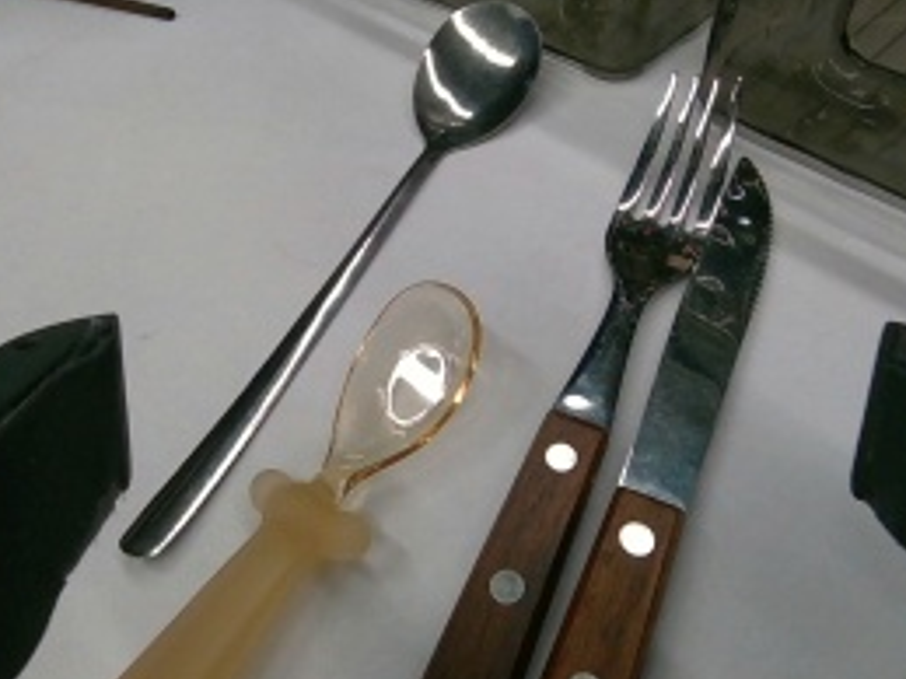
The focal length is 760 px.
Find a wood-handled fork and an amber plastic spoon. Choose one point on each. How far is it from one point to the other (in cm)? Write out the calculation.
Wood-handled fork: at (652, 232), depth ~ 18.6 cm
Amber plastic spoon: at (400, 390), depth ~ 16.0 cm
Difference across the image ~ 7.0 cm
Depth difference = 18.6 - 16.0 = 2.6 cm
Total distance = sqrt(difference across the image**2 + depth difference**2) = sqrt(7.0**2 + 2.6**2) = 7.5 cm
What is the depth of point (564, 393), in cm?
15.8
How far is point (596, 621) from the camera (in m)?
0.12
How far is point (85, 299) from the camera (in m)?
0.20
